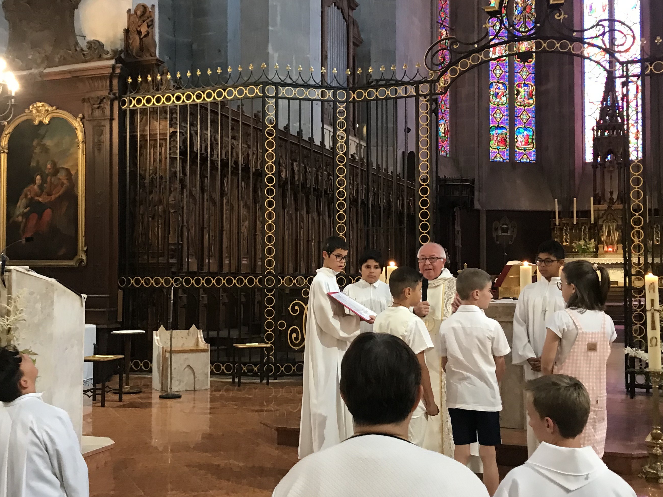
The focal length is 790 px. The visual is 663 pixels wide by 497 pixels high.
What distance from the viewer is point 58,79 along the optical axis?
33.6 ft

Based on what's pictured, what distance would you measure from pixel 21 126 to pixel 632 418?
8.10 meters

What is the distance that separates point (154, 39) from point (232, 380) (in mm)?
4593

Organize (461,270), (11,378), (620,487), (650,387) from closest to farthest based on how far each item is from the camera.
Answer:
(620,487) < (11,378) < (461,270) < (650,387)

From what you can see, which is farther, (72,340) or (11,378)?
(72,340)

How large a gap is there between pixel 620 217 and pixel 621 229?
265 mm

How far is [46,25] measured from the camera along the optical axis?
10.5 meters

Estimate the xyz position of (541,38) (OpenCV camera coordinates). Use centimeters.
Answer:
(219, -220, 841)

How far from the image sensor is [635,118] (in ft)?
61.2

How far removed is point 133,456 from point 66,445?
9.89ft

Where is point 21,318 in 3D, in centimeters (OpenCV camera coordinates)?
(-209, 47, 528)

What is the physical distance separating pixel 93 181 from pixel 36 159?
35.6 inches

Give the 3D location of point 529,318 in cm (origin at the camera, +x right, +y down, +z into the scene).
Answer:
(135, 48, 543)

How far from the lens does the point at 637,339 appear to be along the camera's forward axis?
29.0 ft

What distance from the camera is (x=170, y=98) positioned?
9.70 metres

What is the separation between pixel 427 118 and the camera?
367 inches

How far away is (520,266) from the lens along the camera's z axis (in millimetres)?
6775

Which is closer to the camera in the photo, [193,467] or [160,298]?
[193,467]

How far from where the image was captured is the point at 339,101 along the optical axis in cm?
943

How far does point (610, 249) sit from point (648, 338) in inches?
477

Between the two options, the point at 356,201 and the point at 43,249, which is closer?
the point at 43,249

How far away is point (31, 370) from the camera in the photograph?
124 inches

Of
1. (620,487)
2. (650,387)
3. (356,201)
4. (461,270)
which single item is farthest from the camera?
(356,201)
